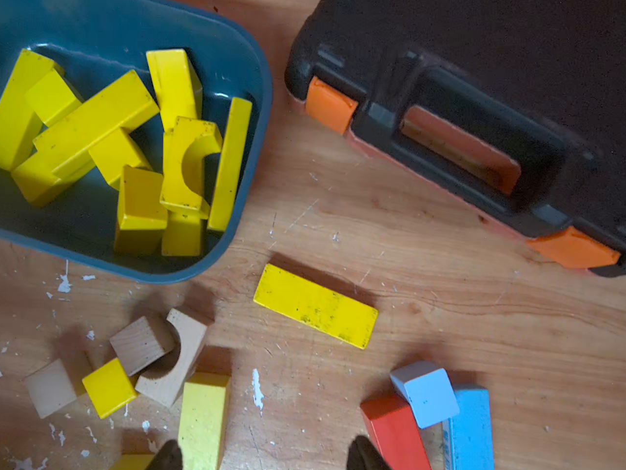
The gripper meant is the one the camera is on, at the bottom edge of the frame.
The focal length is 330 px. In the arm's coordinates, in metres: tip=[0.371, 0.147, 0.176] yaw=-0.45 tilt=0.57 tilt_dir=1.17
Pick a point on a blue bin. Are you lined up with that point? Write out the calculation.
Blue bin: pixel (94, 27)
Where the gripper would land: (277, 363)
Error right in the image ≈ -0.140 m
Error up in the image ≈ 0.237 m
Image right, in the arm's axes = (cos(yaw), sin(yaw)) = (cos(-0.45), sin(-0.45)) = (0.900, -0.435)
Image up, in the arm's axes = (-sin(yaw), cos(yaw)) = (0.435, 0.900)
Move = error right × image right + error up × image up = -0.140 × (0.900, -0.435) + 0.237 × (0.435, 0.900) = (-0.023, 0.274) m
Target = tip + move = (0.371, 0.147) + (-0.023, 0.274) = (0.348, 0.421) m
Length of the move = √((-0.023)² + 0.274²) = 0.275 m
Lined up (within 0.02 m)? 0.275 ≥ 0.02, so no
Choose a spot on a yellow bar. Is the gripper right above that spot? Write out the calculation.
Yellow bar: pixel (240, 110)
Where the gripper would land: (277, 363)
Error right in the image ≈ -0.027 m
Error up in the image ≈ 0.173 m
Image right, in the arm's axes = (cos(yaw), sin(yaw)) = (cos(-0.45), sin(-0.45)) = (0.900, -0.435)
Image up, in the arm's axes = (-sin(yaw), cos(yaw)) = (0.435, 0.900)
Move = error right × image right + error up × image up = -0.027 × (0.900, -0.435) + 0.173 × (0.435, 0.900) = (0.051, 0.167) m
Target = tip + move = (0.371, 0.147) + (0.051, 0.167) = (0.422, 0.314) m
Length of the move = √(0.051² + 0.167²) = 0.175 m
Lined up (within 0.02 m)? 0.175 ≥ 0.02, so no
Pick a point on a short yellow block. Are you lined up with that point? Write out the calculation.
Short yellow block: pixel (328, 311)
Where the gripper would land: (277, 363)
Error right in the image ≈ 0.038 m
Error up in the image ≈ 0.038 m
Image right, in the arm's axes = (cos(yaw), sin(yaw)) = (cos(-0.45), sin(-0.45)) = (0.900, -0.435)
Image up, in the arm's axes = (-sin(yaw), cos(yaw)) = (0.435, 0.900)
Move = error right × image right + error up × image up = 0.038 × (0.900, -0.435) + 0.038 × (0.435, 0.900) = (0.051, 0.018) m
Target = tip + move = (0.371, 0.147) + (0.051, 0.018) = (0.422, 0.165) m
Length of the move = √(0.051² + 0.018²) = 0.054 m
Lined up (within 0.02 m)? 0.054 ≥ 0.02, so no
